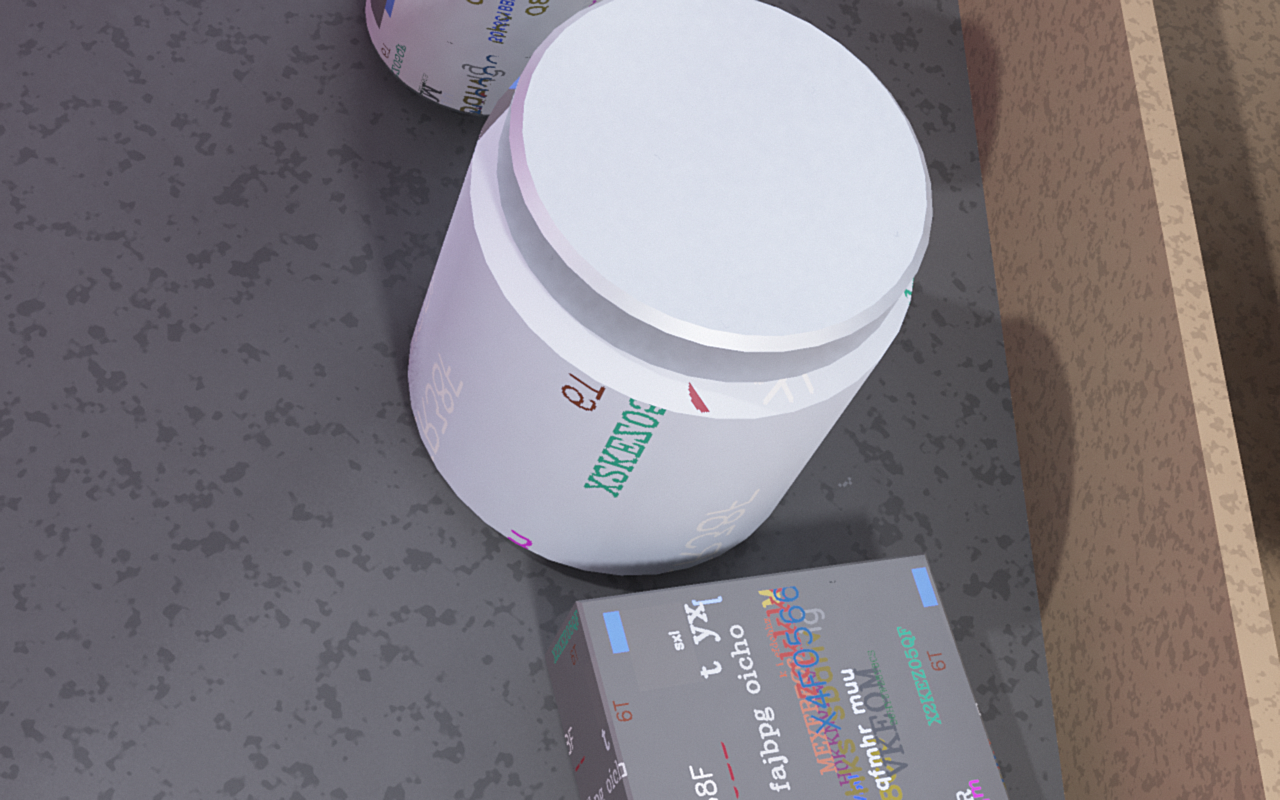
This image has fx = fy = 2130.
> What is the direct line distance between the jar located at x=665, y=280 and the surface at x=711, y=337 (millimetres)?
13
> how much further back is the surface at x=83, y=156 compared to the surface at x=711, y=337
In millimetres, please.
94
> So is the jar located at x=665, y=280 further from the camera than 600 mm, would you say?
No
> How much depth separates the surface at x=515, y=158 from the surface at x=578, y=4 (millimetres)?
89
